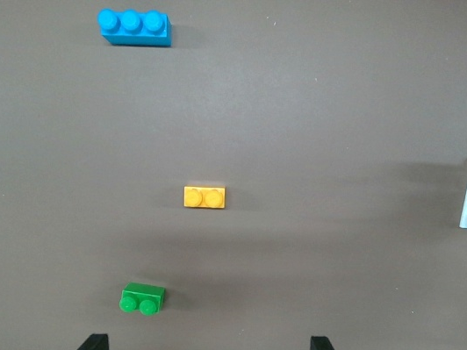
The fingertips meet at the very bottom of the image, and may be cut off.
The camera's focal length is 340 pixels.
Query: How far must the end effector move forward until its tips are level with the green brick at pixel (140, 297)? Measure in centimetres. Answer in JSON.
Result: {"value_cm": 36.8}
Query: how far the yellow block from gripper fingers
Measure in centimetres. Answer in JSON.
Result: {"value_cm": 37.2}
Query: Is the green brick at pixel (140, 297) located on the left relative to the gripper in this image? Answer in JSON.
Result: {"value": true}
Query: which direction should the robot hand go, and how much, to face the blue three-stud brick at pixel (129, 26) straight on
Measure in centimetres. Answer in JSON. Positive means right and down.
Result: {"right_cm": -12.8, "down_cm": -28.7}
